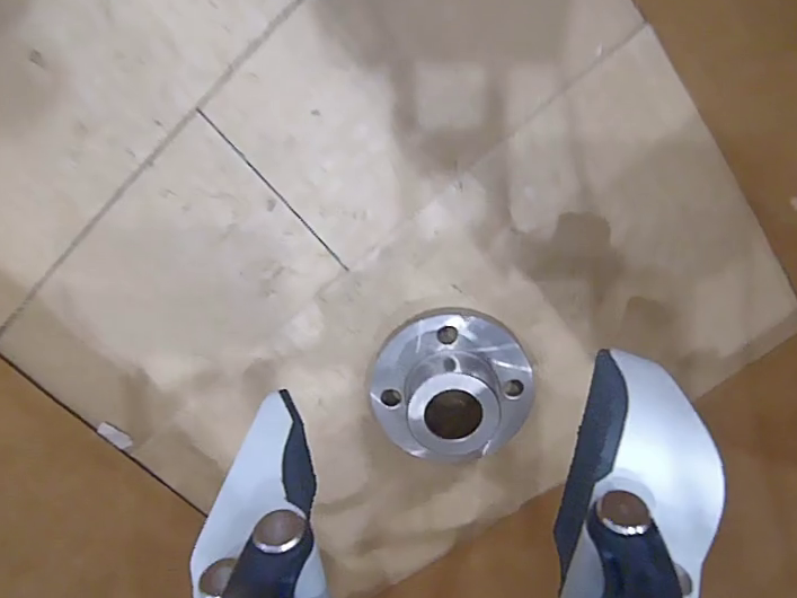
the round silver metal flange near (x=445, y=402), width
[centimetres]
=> 5.8 centimetres.
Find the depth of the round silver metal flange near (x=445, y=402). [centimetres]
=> 19.3 centimetres.
